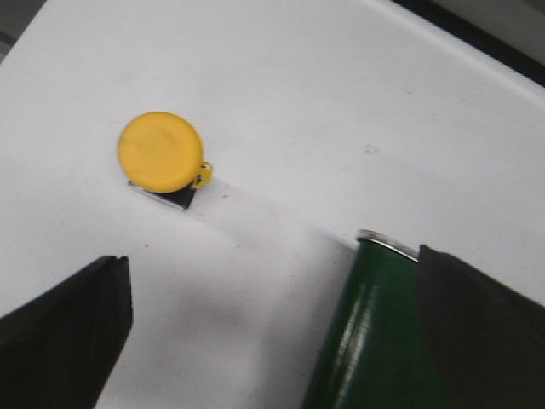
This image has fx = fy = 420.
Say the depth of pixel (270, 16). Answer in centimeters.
29.9 cm

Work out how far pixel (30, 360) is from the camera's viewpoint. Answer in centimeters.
6.4 cm

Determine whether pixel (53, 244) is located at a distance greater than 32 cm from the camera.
No

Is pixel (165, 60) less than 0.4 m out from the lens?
Yes

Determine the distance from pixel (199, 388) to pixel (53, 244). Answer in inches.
4.6 in

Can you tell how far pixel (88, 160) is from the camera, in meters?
0.255 m

